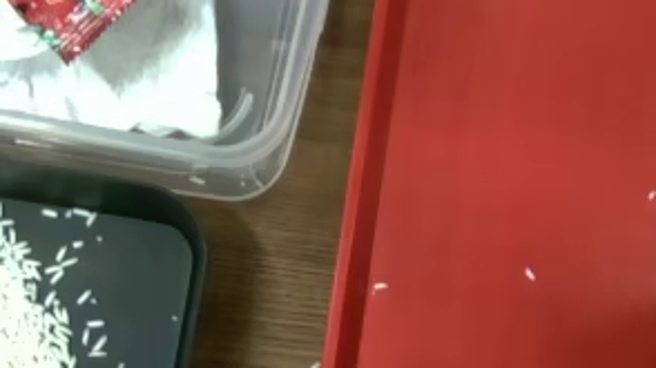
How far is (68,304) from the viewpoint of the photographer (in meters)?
0.29

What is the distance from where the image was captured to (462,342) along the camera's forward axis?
0.30 m

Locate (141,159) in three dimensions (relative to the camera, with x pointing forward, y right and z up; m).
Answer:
(0.288, -0.069, 0.009)

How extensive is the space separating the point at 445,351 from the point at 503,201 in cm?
6.9

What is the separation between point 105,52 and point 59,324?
0.348 feet

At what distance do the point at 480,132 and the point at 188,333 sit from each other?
0.15m

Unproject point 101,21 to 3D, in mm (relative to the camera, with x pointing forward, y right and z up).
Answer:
(272, -79, 57)

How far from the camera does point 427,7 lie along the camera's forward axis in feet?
1.05

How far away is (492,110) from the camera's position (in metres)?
0.32

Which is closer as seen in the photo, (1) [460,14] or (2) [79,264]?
(2) [79,264]

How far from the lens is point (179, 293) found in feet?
0.97

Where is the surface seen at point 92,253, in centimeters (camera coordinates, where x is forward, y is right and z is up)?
(29.8, -9.1, -2.7)

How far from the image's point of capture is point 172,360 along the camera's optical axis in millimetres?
293

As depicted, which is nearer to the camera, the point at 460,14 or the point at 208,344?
the point at 208,344

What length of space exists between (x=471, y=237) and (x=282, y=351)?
0.09 meters

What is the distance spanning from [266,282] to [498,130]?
11.9cm

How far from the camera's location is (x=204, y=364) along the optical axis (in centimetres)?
29.6

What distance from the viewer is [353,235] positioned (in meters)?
0.29

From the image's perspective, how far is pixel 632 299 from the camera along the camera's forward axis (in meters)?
0.30

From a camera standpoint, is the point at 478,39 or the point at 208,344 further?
the point at 478,39

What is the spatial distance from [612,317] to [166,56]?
0.709 feet
